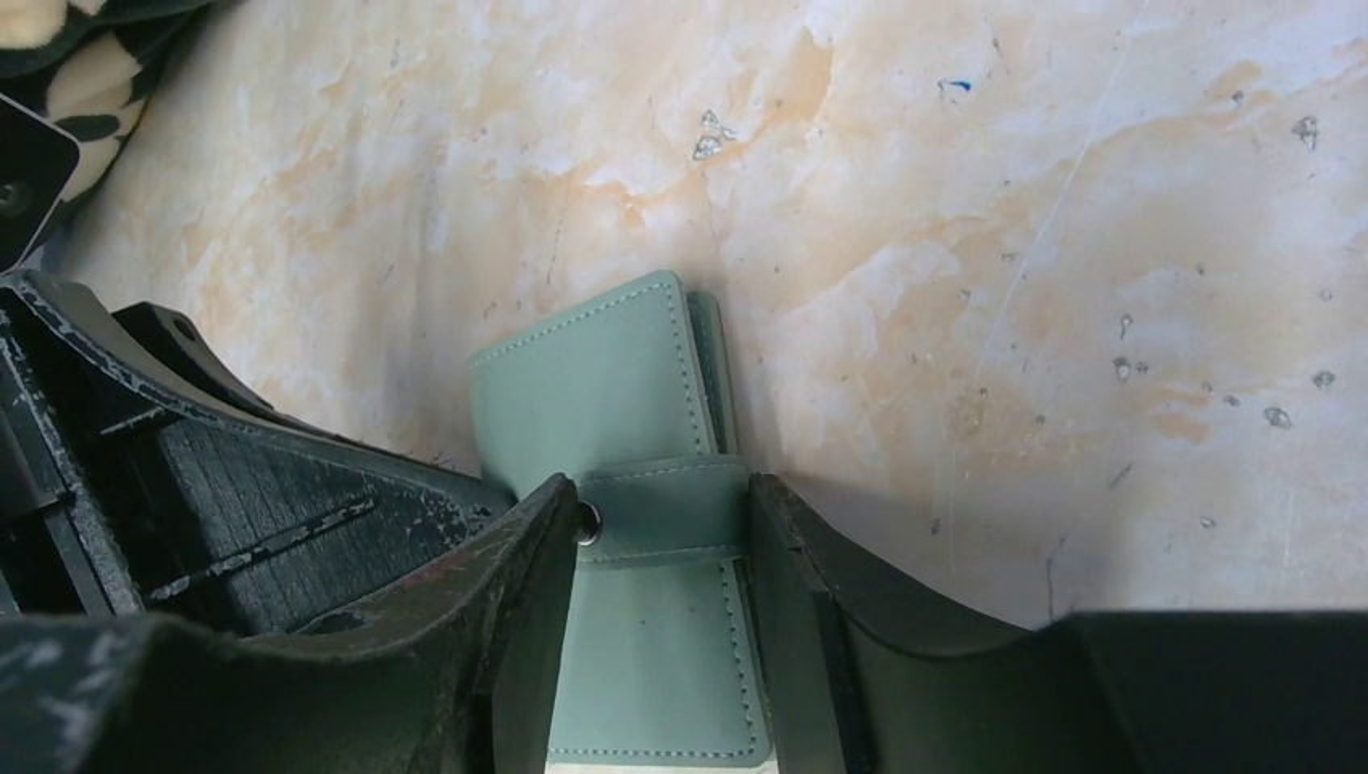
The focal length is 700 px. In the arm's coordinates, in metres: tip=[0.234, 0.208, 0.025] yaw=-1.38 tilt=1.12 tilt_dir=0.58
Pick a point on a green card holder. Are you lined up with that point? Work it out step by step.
Green card holder: at (600, 391)
Where the gripper would land, going straight down: (666, 487)
Error right in the picture ≈ -0.017 m
Error up in the picture ≈ 0.022 m
Picture right, in the arm's axes = (cos(yaw), sin(yaw)) = (cos(-1.38), sin(-1.38)) = (0.190, -0.982)
Picture up, in the arm's axes = (-sin(yaw), cos(yaw)) = (0.982, 0.190)
Move = error right × picture right + error up × picture up = -0.017 × (0.190, -0.982) + 0.022 × (0.982, 0.190) = (0.018, 0.021) m
Target = tip + move = (0.234, 0.208) + (0.018, 0.021) = (0.252, 0.229) m
Length of the move = √(0.018² + 0.021²) = 0.028 m
Lined up (within 0.02 m)? 0.028 ≥ 0.02, so no
